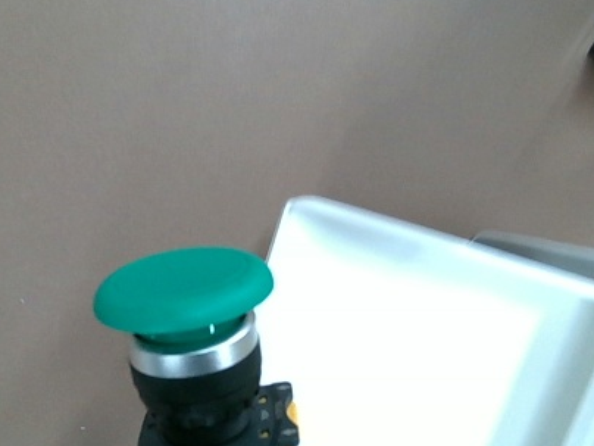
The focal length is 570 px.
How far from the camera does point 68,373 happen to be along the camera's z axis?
35.8 cm

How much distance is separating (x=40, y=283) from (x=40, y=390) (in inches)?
2.86

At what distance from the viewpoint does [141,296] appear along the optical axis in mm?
124

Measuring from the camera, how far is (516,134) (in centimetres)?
39.3

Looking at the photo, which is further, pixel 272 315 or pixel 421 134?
pixel 421 134

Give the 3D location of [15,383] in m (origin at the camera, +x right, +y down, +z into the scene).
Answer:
(-0.185, 0.105, 0.353)

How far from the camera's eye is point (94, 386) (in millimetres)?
362

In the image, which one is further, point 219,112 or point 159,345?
point 219,112

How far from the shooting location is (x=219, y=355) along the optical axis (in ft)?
0.392

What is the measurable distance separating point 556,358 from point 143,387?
255 millimetres

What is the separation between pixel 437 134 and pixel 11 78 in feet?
0.878

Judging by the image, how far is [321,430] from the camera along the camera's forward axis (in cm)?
32.6

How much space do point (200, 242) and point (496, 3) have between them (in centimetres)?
24.1

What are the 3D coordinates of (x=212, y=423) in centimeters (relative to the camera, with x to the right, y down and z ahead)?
(-1.9, 4.5, 12.4)

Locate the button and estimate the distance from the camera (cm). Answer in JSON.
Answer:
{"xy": [185, 305], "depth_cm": 11.8}

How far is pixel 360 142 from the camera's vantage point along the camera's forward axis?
14.83 inches

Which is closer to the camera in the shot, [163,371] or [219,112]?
[163,371]

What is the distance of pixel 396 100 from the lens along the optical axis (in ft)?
1.239
